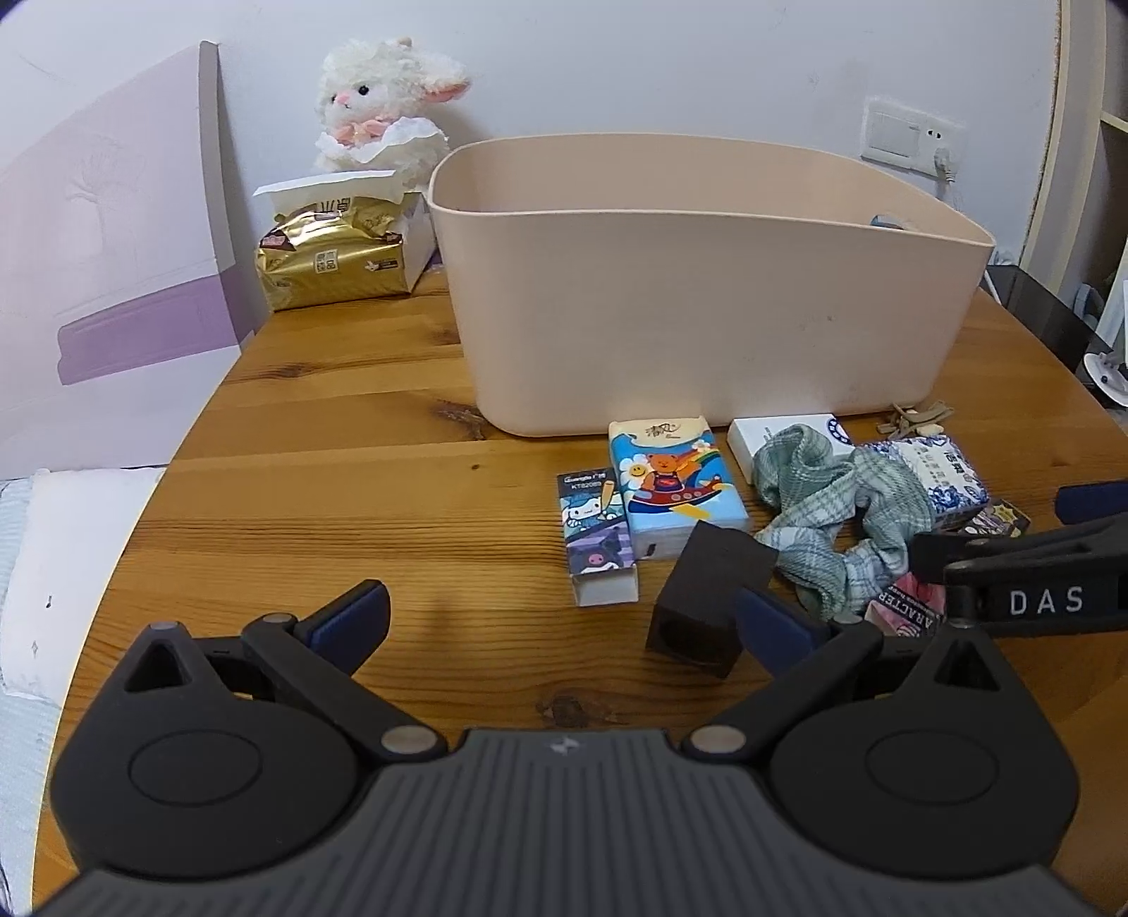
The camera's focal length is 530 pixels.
Operator: To spot the gold tissue pack at <331, 261> near the beginning of an edge-to-edge sweep of the photo, should the sweep begin at the left or right edge?
A. right
B. left
Robot: B
Operator: Scanning the photo from top to bottom, which of the bear tissue pack at <673, 483> or the gold tissue pack at <331, 261> would you reach last?
A. the bear tissue pack
B. the gold tissue pack
Robot: A
Operator: To nest the bear tissue pack at <673, 483> onto the plush lamb at <381, 106>, which horizontal direction must the bear tissue pack at <673, 483> move as the camera sees it: right or left?
A. left
B. right
Robot: A
Operator: Seen from the camera, does reaching the black cube at <705, 599> from its right put the hand between the plush lamb at <381, 106> and the black cube at <705, 599>?
A. no
B. yes
Robot: A
Operator: If the photo were flipped horizontally, which side would the gold tissue pack at <331, 261> be on, right or left?
A. right
B. left
Robot: A
